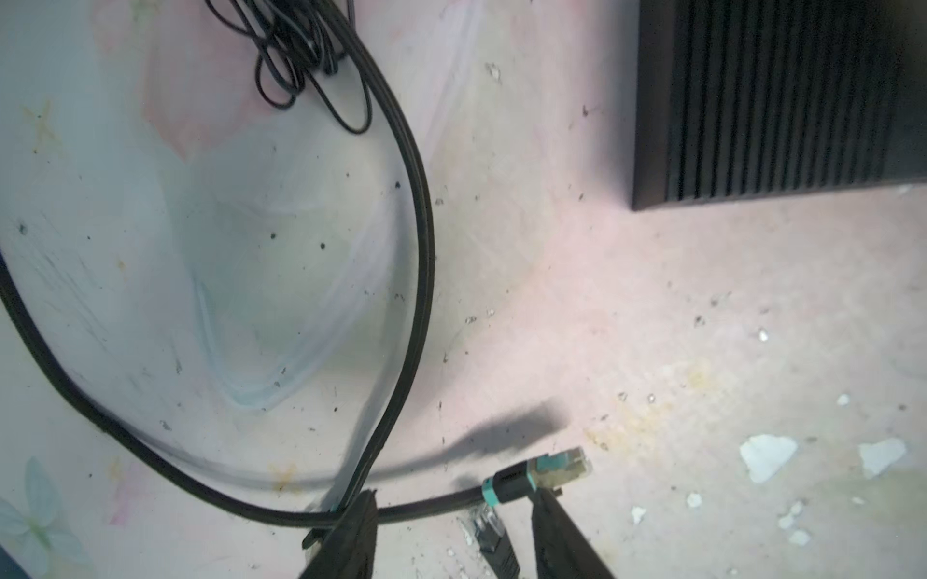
Operator: Under the convention that brightness falls off with distance from the lens in a depth image, which object shows up more brightly, the switch at column 778, row 100 or the plug at column 554, row 463?
Robot: The switch.
Operator: Pushing the switch at column 778, row 100 in a straight line until it touches the plug at column 554, row 463: which way does the switch at column 778, row 100 travel in the camera's view, left or right?
Robot: Left.
Operator: Would an arrow drawn from the gripper pointing toward the switch at column 778, row 100 aim to the right or left?
Robot: Right.
Operator: Tearing strips off a print of this image starting at its bottom, which of the switch at column 778, row 100 or the plug at column 554, row 463 is torn away first?
Robot: The plug.
Operator: With image rows numbered from the top starting at zero, is the row number of the switch at column 778, row 100 smaller than that of the plug at column 554, row 463?
Robot: Yes.
